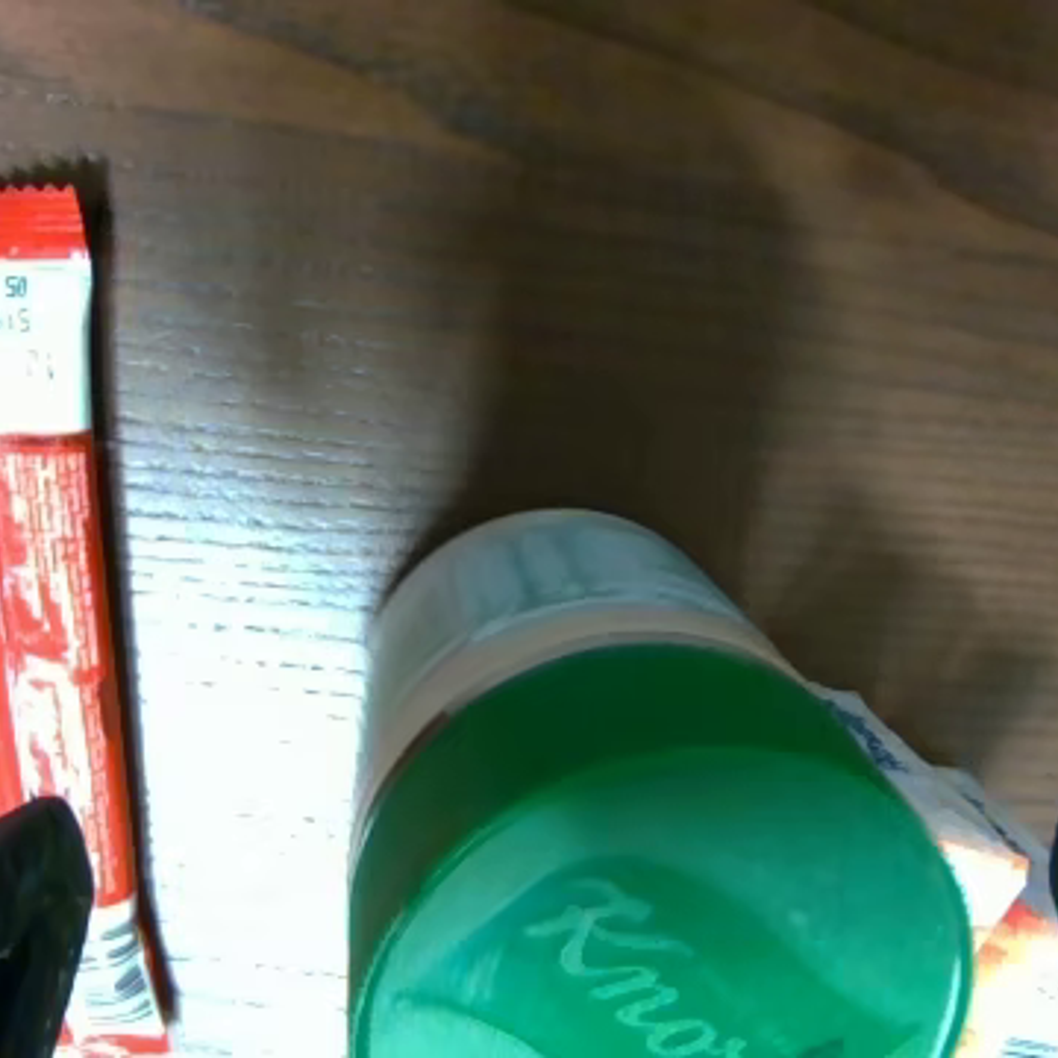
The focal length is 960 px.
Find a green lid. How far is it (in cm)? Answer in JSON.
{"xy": [656, 883], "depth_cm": 8.6}
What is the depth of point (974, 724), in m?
0.194
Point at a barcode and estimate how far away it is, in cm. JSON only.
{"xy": [113, 1000], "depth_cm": 17.1}
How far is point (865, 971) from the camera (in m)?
0.091
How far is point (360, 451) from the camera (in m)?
0.159
